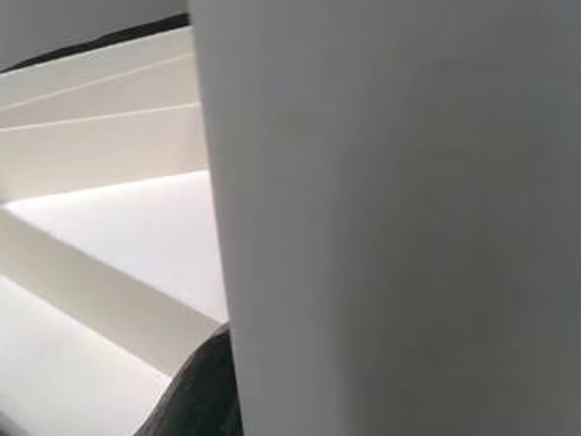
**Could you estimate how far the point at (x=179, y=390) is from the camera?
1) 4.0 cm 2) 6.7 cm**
2) 6.7 cm

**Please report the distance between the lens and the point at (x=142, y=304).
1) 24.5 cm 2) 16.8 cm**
2) 16.8 cm

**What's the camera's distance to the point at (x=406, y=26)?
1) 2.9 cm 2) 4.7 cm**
2) 4.7 cm

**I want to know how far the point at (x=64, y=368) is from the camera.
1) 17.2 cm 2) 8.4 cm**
1) 17.2 cm

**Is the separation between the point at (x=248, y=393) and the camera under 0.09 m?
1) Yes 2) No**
1) Yes

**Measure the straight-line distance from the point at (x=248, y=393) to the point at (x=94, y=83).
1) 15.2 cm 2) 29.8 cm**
2) 29.8 cm

